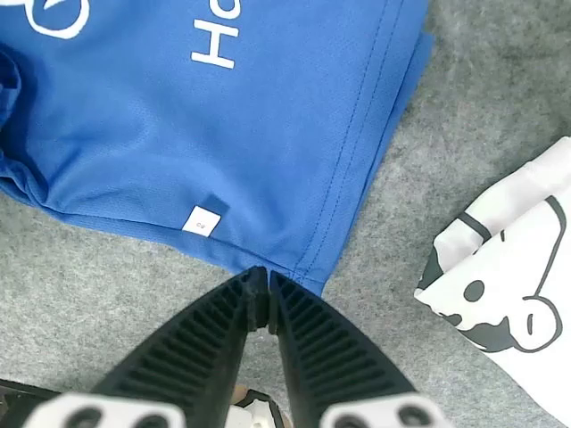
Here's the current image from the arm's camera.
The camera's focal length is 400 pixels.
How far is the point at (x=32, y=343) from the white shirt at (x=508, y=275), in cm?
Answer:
Around 28.5 centimetres.
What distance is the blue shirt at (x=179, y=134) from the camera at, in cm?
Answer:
19.8 centimetres or so.
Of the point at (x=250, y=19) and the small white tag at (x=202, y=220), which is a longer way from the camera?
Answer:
The small white tag at (x=202, y=220) is deeper.
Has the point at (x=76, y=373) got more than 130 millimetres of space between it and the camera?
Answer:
Yes.
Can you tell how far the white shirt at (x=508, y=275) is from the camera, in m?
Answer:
I'd estimate 0.189 metres.
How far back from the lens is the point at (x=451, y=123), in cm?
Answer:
Somewhere near 19.7 centimetres.
